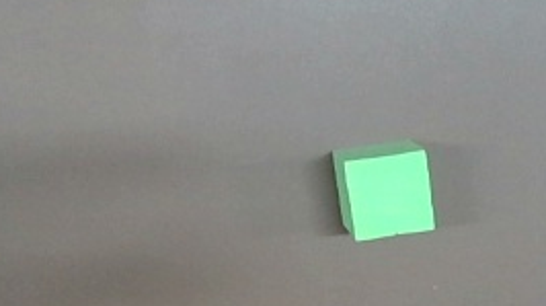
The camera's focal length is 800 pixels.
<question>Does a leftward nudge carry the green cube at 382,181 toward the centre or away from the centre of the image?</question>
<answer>toward the centre</answer>
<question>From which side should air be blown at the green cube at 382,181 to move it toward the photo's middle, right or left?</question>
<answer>right</answer>
